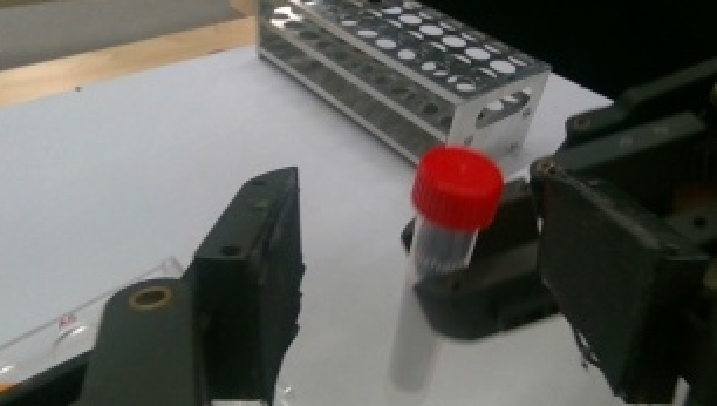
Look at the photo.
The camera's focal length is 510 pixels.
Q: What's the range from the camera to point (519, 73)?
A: About 35.4 cm.
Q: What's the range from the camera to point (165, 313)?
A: About 7.0 cm.
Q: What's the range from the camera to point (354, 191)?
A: About 35.3 cm.
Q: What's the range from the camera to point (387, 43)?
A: About 37.2 cm.
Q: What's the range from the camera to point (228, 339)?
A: About 7.9 cm.
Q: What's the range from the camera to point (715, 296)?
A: About 6.9 cm.
